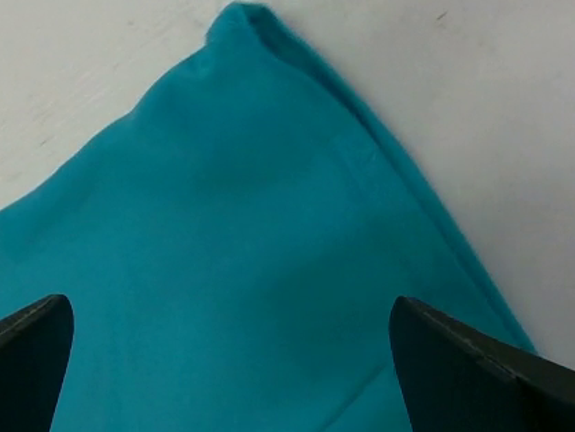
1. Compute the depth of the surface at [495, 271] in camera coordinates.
0.203 m
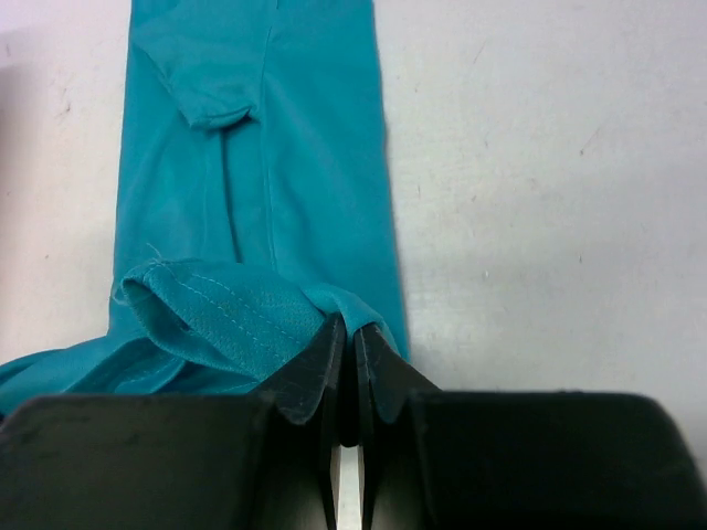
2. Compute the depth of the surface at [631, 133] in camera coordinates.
0.259 m
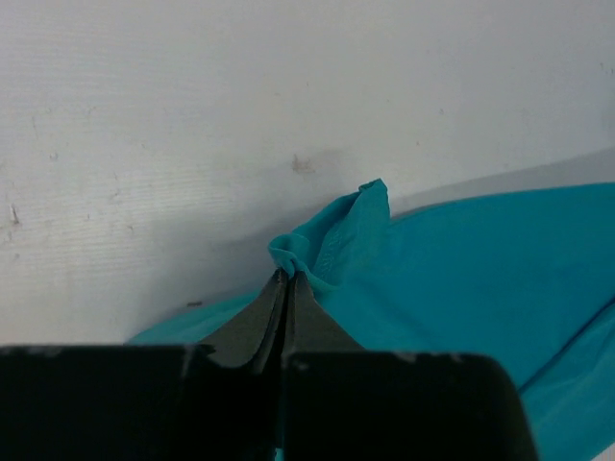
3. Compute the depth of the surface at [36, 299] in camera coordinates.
0.237 m
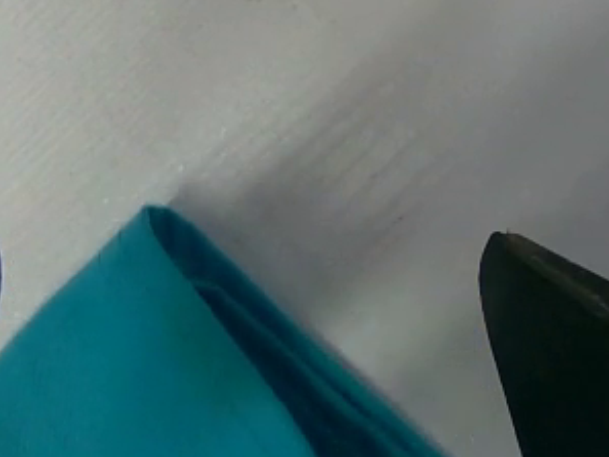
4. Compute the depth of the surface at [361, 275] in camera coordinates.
0.200 m
